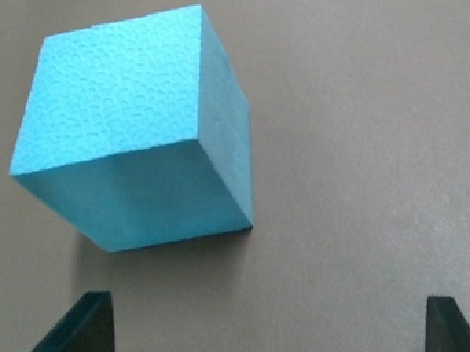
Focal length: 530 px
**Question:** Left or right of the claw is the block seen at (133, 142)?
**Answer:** left

